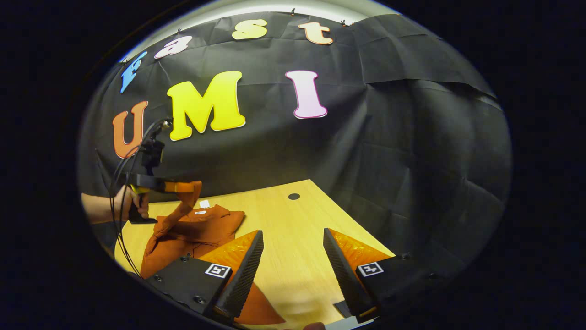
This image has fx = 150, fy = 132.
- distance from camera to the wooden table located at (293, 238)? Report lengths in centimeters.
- 39.1 centimeters
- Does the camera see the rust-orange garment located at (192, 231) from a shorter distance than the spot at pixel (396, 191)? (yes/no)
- Yes
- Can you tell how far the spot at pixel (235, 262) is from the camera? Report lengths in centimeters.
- 7.9 centimeters
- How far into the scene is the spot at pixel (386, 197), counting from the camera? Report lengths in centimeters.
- 69.7 centimeters
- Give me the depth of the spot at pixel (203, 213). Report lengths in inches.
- 20.3 inches
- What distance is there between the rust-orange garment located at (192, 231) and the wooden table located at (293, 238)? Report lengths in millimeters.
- 361 millimeters
